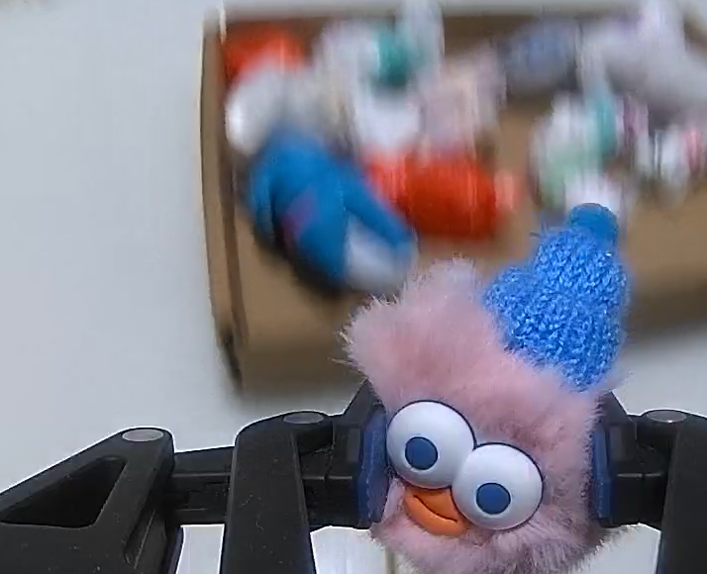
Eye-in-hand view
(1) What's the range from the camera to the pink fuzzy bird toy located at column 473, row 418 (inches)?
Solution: 4.6 inches
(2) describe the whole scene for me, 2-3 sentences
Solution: A black gripper is in the foreground with a fuzzy, big-eyed toy between its fingers. Behind it, an open cardboard box holds a jumble of blurry items in red, blue, white, teal and other colors. The box sits on a plain whitish surface.
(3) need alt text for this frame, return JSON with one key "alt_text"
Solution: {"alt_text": "Wrist view of a black gripper and a fuzzy toy in front of a blurred cardboard box of colorful items"}
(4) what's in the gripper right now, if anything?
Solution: a pink fuzzy toy with a blue knit hat
